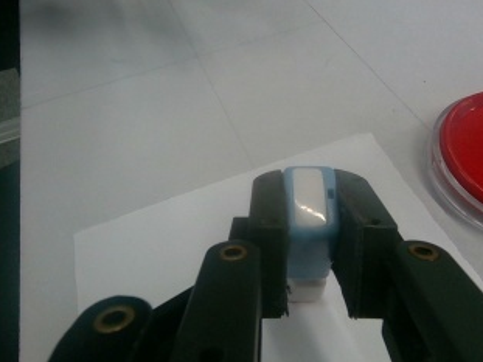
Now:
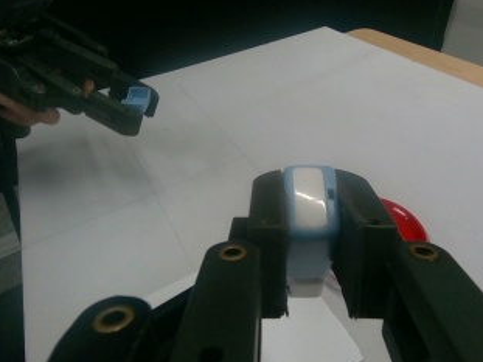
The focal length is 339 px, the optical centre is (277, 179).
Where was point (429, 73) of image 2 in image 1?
out of view
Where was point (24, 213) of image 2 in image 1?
[25, 65]
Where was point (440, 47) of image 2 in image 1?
out of view
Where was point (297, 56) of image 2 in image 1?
out of view
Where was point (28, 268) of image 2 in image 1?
[29, 135]
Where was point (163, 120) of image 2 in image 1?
out of view
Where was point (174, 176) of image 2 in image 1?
[225, 37]
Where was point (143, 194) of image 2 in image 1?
[182, 58]
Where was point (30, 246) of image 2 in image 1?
[32, 108]
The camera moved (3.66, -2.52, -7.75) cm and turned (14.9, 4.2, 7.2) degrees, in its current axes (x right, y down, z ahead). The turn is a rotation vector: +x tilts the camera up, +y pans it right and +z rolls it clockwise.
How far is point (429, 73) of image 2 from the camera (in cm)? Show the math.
In image 1: out of view, so can't triangulate
Depth ≈ 44.3 cm
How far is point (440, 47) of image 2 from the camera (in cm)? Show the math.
In image 1: out of view, so can't triangulate
Depth ≈ 158.9 cm
